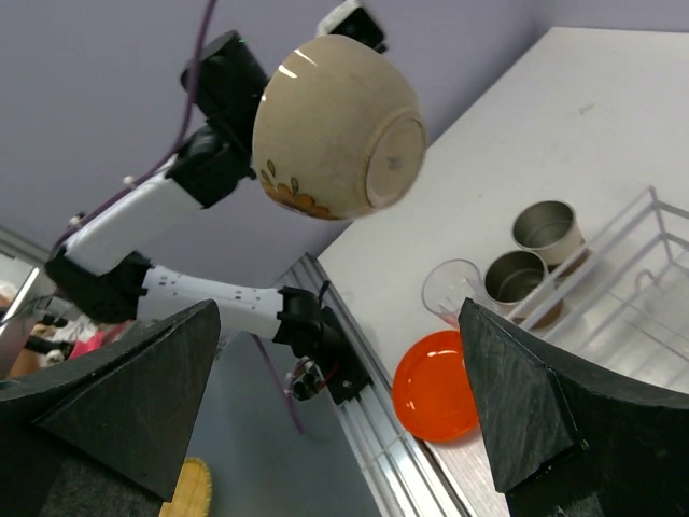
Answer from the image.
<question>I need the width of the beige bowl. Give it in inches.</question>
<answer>4.1</answer>
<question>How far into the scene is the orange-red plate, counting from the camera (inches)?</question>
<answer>22.7</answer>
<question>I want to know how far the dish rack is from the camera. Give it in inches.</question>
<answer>18.9</answer>
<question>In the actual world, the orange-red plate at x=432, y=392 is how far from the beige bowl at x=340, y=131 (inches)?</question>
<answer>17.7</answer>
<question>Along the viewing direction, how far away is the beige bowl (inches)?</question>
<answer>8.6</answer>
